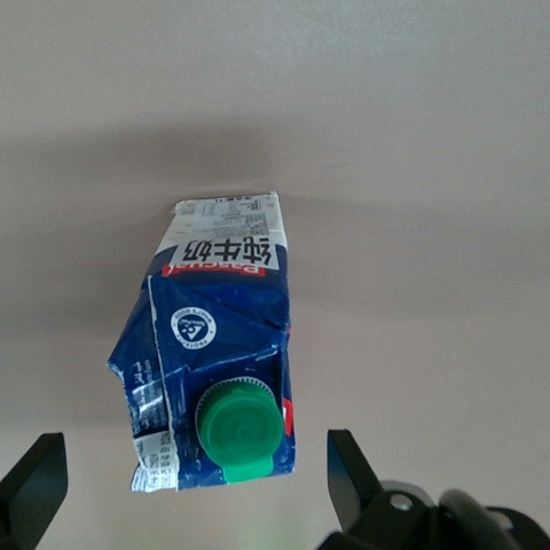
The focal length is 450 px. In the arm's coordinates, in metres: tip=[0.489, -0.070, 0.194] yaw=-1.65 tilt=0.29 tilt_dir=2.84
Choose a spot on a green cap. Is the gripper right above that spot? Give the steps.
Green cap: at (238, 431)
Spot straight below the gripper: (197, 438)
Gap right in the image ≈ 0.016 m
Gap up in the image ≈ 0.006 m
Image right, in the arm's axes = (cos(yaw), sin(yaw)) = (cos(-1.65), sin(-1.65)) = (-0.079, -0.997)
Image up, in the arm's axes = (-sin(yaw), cos(yaw)) = (0.997, -0.079)
Move = gap right · image right + gap up · image up = 0.016 · (-0.079, -0.997) + 0.006 · (0.997, -0.079) = (0.005, -0.016) m
Goal = tip + move = (0.489, -0.070) + (0.005, -0.016) = (0.494, -0.086) m
Length of the move = √(0.005² + (-0.016)²) = 0.017 m
Lined up (within 0.02 m)? 0.017 < 0.02, so yes
